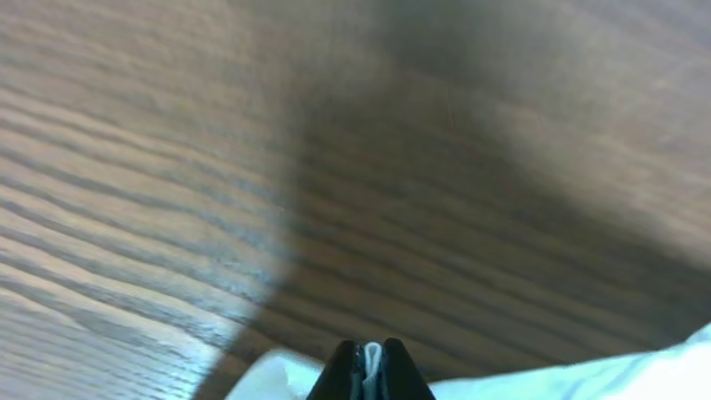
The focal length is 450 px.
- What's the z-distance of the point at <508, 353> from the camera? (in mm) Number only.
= 186
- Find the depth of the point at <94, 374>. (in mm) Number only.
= 175
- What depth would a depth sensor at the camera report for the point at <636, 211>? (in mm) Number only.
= 194
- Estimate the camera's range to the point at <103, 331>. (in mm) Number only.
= 176
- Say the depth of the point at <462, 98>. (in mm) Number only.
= 191
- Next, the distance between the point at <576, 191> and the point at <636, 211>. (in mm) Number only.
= 29
